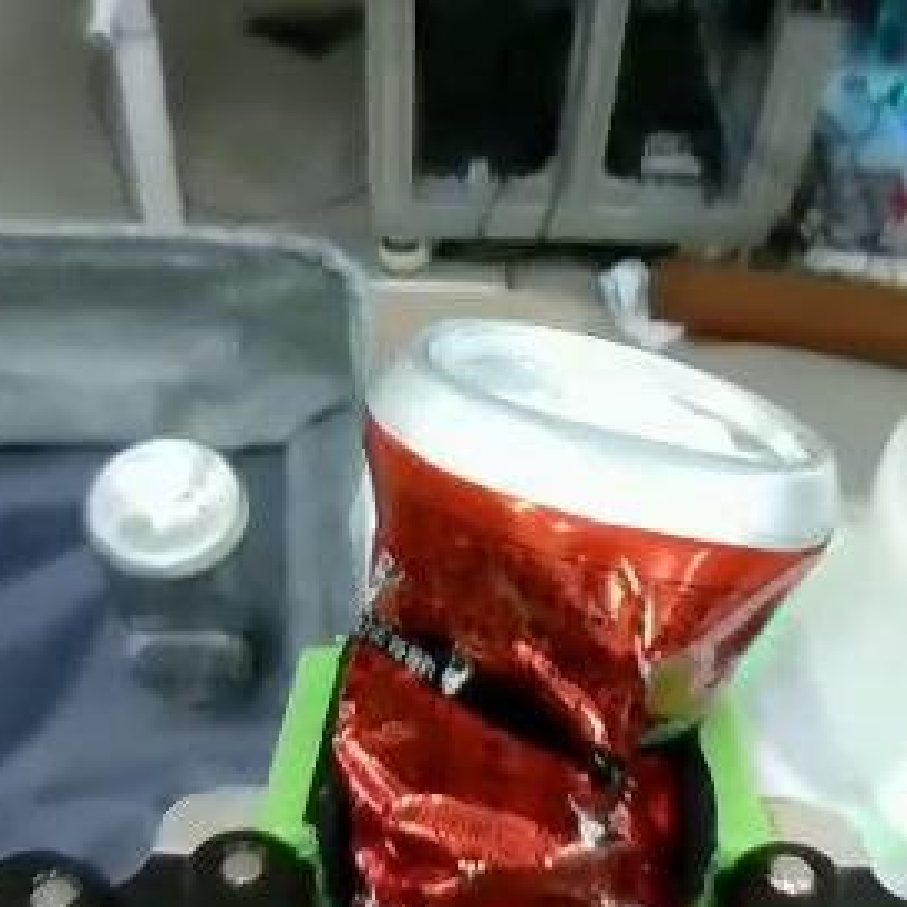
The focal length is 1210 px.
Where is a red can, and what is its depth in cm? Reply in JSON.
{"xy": [576, 526], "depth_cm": 11.6}
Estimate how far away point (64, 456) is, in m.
0.508
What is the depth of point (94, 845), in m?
0.411
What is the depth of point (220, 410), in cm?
51.6
